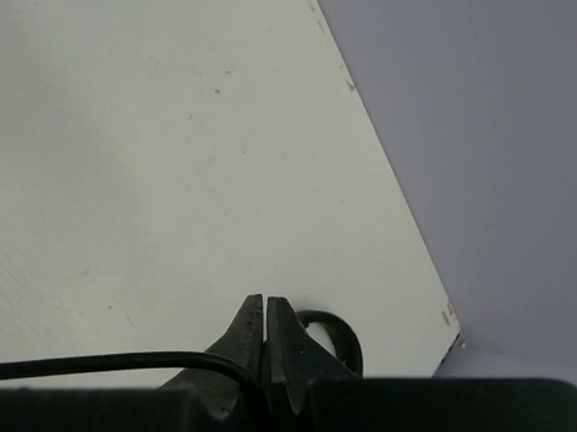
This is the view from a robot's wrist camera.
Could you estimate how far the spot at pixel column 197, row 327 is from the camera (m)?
It's about 0.48 m away.

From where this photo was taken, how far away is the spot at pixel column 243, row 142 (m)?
0.53 m, roughly.

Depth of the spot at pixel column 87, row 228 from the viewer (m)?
Maybe 0.41 m.

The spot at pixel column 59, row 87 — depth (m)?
That's 0.40 m.

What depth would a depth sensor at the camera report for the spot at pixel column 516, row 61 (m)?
Approximately 0.52 m.

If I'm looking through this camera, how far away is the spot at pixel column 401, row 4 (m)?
Looks like 0.56 m.

